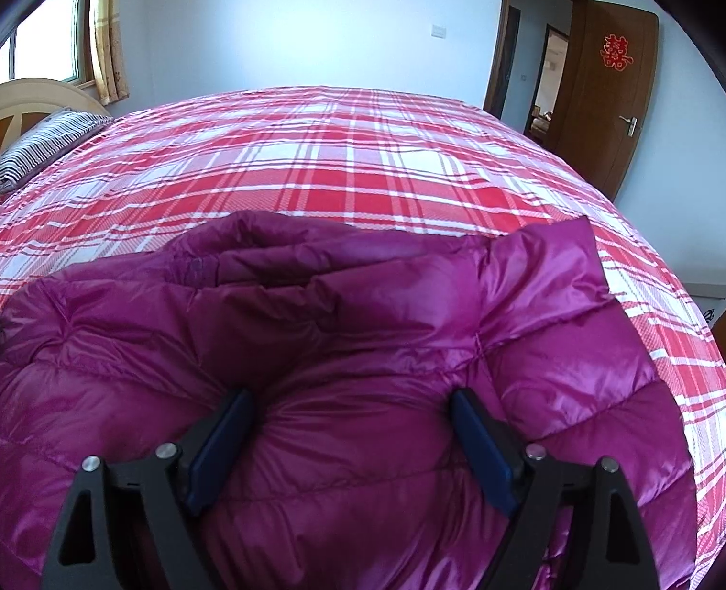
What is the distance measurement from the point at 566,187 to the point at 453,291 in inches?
16.50

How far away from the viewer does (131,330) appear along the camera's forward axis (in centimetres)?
10.3

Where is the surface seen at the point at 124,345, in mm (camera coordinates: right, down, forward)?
(-108, 21, 99)

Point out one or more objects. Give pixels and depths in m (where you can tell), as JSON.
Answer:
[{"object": "door", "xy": [611, 84]}, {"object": "pillow", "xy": [37, 146]}, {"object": "jacket", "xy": [337, 371], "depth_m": 0.106}, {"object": "bed", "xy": [357, 151], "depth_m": 0.316}, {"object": "headboard", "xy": [17, 104]}]

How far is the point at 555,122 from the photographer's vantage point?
1787 millimetres

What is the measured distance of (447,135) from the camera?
440 mm

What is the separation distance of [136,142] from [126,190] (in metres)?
0.312

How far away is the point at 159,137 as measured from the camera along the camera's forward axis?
1.333ft

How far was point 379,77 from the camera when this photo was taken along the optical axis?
5.209 feet

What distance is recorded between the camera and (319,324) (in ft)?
0.367

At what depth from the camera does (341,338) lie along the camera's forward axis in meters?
0.112

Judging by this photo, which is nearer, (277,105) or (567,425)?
(567,425)

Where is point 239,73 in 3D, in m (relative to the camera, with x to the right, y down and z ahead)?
(-0.803, -1.535, 1.438)

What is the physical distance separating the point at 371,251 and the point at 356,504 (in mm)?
100

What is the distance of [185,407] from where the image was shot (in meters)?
0.095

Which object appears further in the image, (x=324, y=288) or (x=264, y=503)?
(x=324, y=288)

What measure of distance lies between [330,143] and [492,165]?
22.2 cm

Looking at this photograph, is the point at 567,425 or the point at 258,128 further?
the point at 258,128
